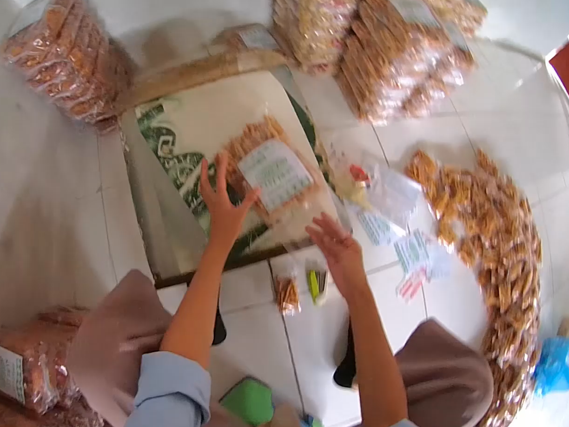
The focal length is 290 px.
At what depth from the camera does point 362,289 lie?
0.41 meters

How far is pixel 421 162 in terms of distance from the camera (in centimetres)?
76.3

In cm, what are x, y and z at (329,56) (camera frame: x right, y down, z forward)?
(14.7, -44.4, 72.3)

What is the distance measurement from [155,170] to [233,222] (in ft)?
0.70

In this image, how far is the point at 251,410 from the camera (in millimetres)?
468

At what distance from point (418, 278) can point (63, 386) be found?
86.9 cm

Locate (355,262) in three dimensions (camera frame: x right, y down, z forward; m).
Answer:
(0.115, 0.075, 0.440)

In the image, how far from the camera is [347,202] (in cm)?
73.4

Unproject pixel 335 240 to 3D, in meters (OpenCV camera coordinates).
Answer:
(0.085, 0.044, 0.466)

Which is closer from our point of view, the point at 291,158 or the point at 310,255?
the point at 291,158

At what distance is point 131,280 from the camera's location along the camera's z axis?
40.4cm

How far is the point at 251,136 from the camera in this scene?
0.50 m

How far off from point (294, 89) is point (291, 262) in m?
0.40

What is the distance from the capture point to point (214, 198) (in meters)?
0.46

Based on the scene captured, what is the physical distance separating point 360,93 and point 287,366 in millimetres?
723

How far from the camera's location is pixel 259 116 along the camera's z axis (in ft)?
1.80

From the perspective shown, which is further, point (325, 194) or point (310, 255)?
point (310, 255)

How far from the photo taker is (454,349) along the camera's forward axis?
1.345 feet

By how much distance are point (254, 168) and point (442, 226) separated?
0.59 m

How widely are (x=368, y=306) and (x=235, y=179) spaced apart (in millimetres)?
308
